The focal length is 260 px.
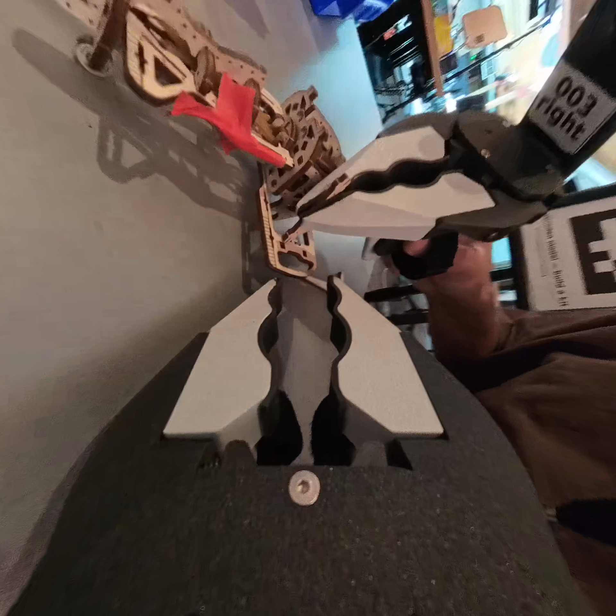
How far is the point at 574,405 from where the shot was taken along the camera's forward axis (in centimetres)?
22.4

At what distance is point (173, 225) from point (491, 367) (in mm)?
376

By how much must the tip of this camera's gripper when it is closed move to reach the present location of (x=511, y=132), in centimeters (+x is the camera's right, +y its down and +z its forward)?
(12.8, -9.6, 1.0)

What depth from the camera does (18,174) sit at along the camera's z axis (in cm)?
7.4

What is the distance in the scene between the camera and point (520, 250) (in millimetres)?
489

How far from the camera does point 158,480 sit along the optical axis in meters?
0.054

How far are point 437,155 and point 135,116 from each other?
0.493 ft

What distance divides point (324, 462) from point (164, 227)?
17.0 cm

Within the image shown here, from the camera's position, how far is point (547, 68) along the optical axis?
391.0cm

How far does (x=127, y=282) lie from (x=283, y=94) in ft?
0.641

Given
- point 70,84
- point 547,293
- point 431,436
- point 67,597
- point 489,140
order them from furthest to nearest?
point 547,293, point 489,140, point 70,84, point 431,436, point 67,597

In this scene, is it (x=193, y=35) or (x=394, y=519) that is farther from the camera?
(x=193, y=35)

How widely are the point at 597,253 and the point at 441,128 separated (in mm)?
480

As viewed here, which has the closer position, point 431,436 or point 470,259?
point 431,436

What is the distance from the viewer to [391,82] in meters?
2.449

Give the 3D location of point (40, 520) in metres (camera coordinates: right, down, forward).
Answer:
(-0.071, 0.056, 0.068)

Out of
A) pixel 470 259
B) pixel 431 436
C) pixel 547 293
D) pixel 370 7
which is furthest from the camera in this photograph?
pixel 547 293

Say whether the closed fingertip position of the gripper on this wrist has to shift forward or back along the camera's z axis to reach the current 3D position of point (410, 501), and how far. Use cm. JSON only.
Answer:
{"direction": "back", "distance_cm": 10.5}

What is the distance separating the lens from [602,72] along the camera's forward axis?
122mm

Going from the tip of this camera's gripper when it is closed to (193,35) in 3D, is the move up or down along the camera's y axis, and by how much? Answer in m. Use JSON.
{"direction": "up", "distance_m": 0.084}

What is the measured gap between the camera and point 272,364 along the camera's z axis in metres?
0.152

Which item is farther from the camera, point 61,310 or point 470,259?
point 470,259

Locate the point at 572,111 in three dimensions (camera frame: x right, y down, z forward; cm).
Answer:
(14.3, -10.6, 14.0)

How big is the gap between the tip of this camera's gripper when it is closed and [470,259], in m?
0.134

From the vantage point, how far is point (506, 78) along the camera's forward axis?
12.788 ft

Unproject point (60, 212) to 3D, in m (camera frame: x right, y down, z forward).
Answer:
(-0.077, -0.030, 0.081)

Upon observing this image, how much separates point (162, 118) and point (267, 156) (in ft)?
0.156
